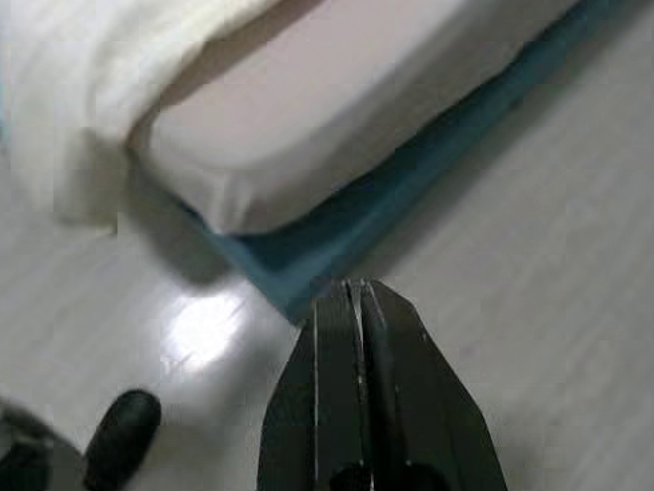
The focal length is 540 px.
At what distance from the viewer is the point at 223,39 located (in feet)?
1.24

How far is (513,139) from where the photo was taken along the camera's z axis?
33.47 inches

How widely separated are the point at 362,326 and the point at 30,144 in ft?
1.42

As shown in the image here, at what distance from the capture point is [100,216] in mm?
470

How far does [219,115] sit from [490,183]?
0.55 meters

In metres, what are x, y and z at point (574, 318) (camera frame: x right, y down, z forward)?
(0.344, 0.101, 0.772)

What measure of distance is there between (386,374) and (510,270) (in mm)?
754

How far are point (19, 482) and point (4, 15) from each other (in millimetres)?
332

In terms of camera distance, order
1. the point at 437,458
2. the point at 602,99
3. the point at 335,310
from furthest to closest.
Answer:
the point at 602,99 > the point at 335,310 > the point at 437,458

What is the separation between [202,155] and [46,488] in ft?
0.85

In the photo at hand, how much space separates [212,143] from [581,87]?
70.8 cm

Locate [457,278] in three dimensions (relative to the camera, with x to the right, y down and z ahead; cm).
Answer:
(18.3, 4.7, 77.9)

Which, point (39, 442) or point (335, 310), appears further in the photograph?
point (39, 442)

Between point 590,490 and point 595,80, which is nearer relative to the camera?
point 590,490

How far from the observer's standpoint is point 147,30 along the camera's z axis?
36.6cm

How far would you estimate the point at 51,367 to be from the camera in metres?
0.74

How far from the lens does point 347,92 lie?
402mm

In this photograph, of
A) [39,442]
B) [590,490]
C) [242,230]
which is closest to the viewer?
[39,442]

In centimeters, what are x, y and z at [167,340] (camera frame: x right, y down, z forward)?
(-22.4, 13.3, 75.3)

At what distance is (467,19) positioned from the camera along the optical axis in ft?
1.40

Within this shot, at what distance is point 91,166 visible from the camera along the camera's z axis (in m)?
0.41

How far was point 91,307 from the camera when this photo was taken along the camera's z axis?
765mm

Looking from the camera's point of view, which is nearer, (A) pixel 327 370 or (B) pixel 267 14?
(A) pixel 327 370
